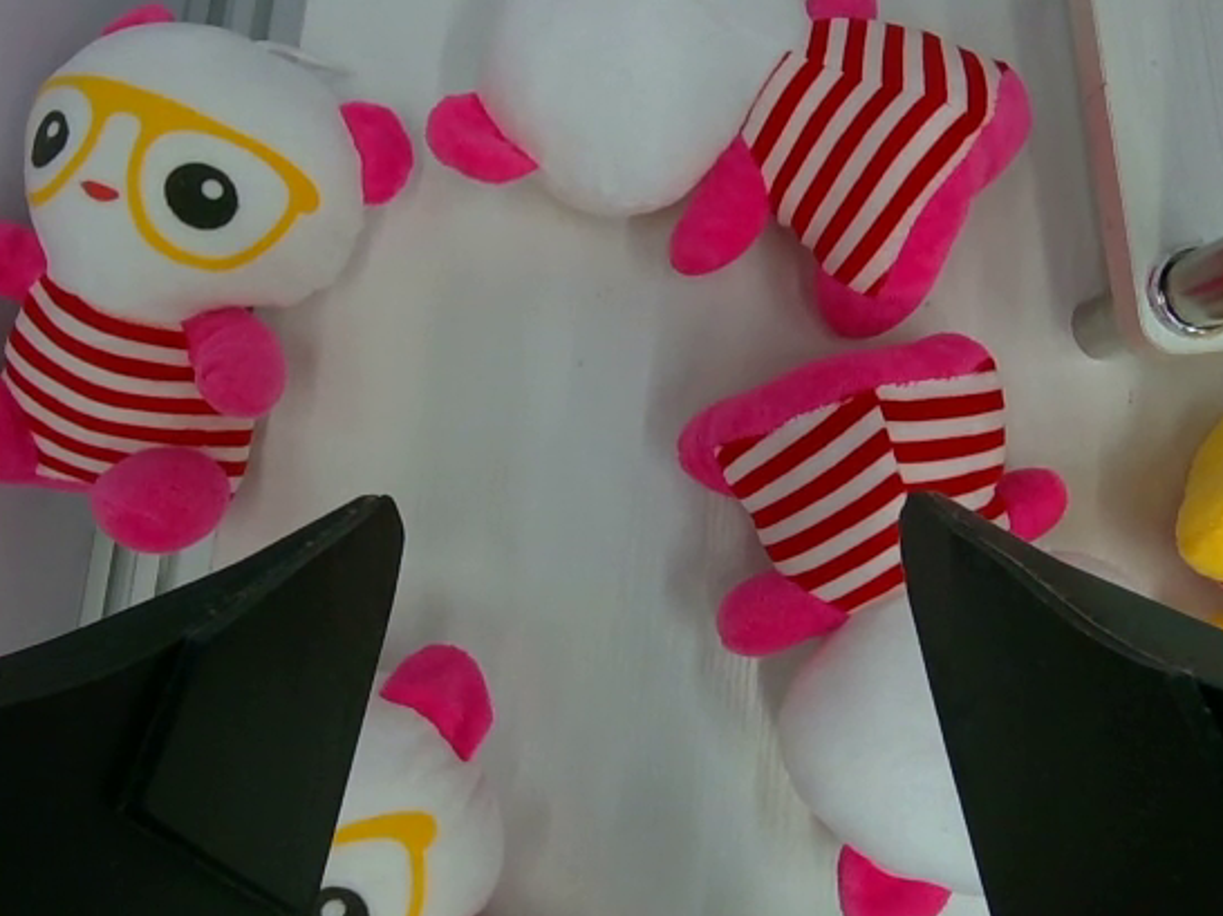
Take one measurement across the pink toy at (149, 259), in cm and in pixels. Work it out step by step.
True size: about 17.7 cm
Edge pixels: (27, 483), (264, 49)
Size in the image = sqrt((264 - 27)^2 + (483 - 49)^2) = 494 px
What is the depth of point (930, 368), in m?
0.269
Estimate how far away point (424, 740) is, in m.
0.270
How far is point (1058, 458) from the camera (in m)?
0.336
